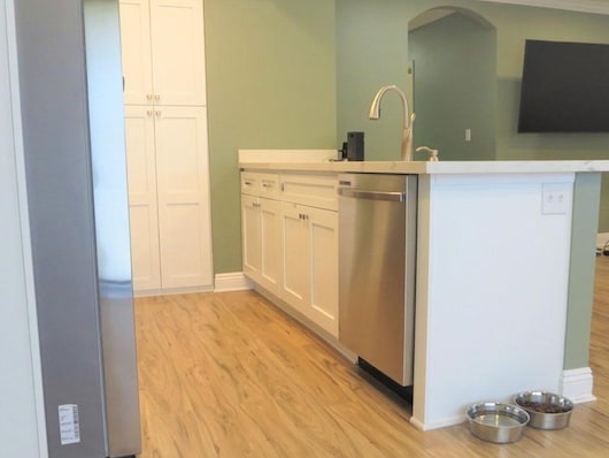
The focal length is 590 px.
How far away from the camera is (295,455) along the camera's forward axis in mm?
1888

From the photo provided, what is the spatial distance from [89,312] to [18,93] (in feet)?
2.04

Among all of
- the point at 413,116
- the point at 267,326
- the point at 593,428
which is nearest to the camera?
the point at 593,428

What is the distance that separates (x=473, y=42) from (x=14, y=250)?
529 centimetres

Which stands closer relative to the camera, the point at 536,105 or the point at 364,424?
the point at 364,424

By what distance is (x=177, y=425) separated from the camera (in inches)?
83.6

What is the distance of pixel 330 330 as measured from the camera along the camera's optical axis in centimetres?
275

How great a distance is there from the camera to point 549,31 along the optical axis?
5715 millimetres

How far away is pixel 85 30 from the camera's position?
1633 mm

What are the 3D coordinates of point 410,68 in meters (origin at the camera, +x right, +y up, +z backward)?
(1.27, 1.92, -7.00)

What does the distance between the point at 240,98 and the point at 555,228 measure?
8.88 ft

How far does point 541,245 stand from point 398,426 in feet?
2.78

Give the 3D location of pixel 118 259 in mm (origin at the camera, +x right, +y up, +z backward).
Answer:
(-540, -89, -1725)

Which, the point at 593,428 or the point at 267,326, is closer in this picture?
the point at 593,428

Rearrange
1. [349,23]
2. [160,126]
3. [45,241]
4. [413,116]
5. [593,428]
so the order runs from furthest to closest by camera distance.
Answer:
[349,23], [160,126], [413,116], [593,428], [45,241]

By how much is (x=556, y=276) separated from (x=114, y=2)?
1770 millimetres

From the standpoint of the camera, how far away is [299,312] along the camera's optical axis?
11.0ft

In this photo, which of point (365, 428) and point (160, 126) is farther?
point (160, 126)

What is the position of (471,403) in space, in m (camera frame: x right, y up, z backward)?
(0.61, -0.64, -2.11)

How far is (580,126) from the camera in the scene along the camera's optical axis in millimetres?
5617

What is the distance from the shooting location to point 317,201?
2848 millimetres

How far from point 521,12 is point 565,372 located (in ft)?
14.3

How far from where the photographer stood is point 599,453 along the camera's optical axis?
6.08 ft
